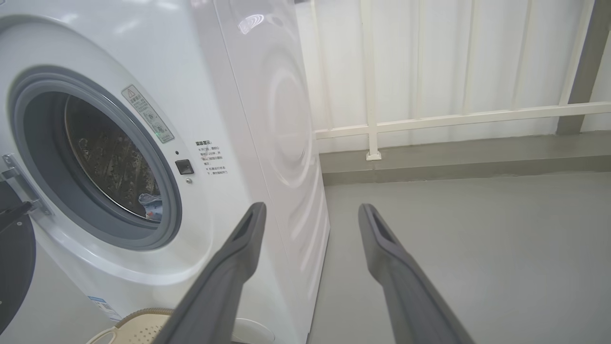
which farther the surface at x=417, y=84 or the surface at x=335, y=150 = The surface at x=335, y=150
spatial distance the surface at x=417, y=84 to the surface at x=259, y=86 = 0.96 metres
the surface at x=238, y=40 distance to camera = 0.30 metres
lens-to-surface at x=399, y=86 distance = 1.09 metres
